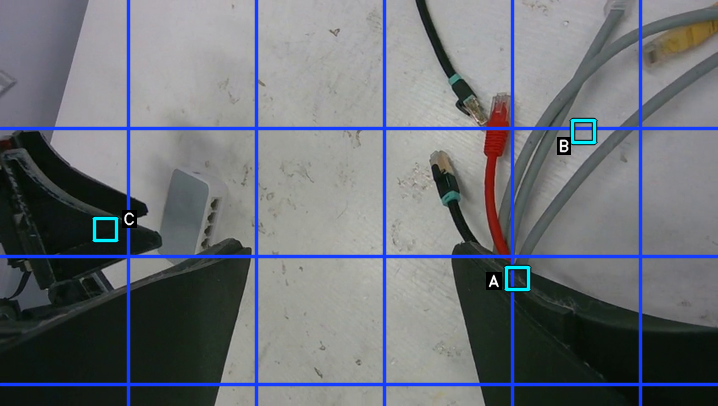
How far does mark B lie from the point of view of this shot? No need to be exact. 22 centimetres
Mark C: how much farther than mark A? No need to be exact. 19 centimetres
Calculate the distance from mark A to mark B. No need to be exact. 17 centimetres
